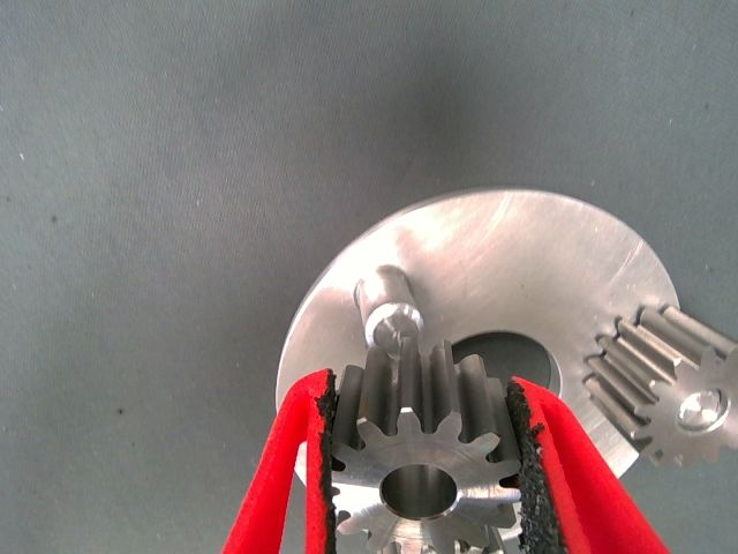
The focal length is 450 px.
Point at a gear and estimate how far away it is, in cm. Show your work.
Position in the image: (662, 381)
Edge pixels: (661, 313), (661, 463)
Size in pixels = 463 - 313 = 150 px
Real size ≈ 4.3 cm
Distance from the camera = focal length · real size / size in pixels = 450 · 4.3 / 150 = 12.9 cm
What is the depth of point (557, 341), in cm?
14.0
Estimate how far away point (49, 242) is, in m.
0.117
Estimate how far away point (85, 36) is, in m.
0.102
